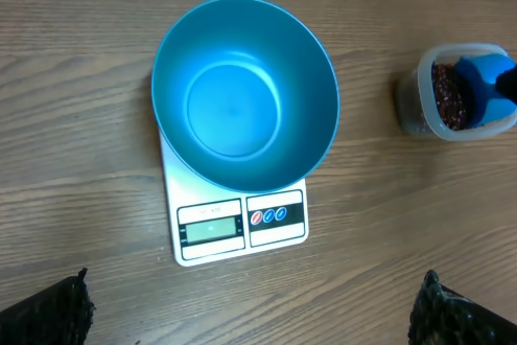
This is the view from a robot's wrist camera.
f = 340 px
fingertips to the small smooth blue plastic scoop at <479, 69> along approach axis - 13 in
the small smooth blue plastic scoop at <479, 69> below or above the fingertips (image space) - above
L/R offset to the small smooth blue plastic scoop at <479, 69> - 10 in to the right
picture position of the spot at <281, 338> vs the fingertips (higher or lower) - lower
